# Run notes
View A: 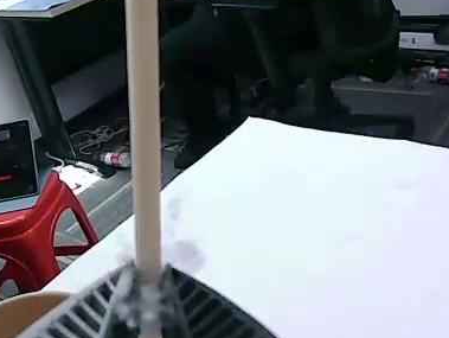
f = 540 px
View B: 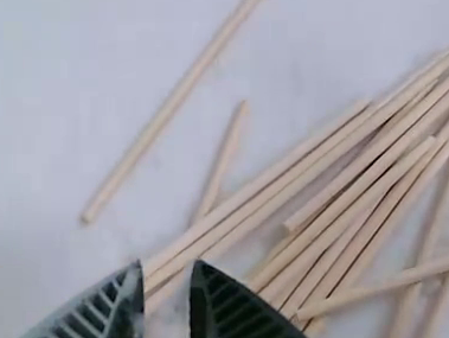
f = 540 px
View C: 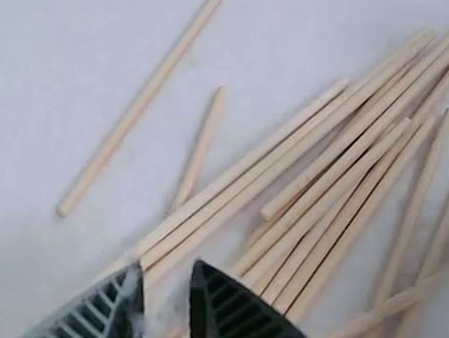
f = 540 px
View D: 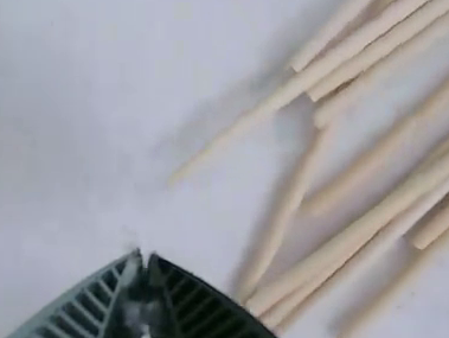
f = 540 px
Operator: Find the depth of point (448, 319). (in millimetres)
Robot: 187 mm
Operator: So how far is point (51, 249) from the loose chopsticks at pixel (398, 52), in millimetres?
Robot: 132 mm
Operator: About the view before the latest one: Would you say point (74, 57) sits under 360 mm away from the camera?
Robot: Yep
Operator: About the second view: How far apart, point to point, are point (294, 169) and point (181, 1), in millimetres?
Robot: 101 mm
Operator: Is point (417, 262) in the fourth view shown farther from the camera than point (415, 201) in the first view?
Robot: Nope
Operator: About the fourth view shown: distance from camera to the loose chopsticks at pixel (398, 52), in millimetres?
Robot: 177 mm
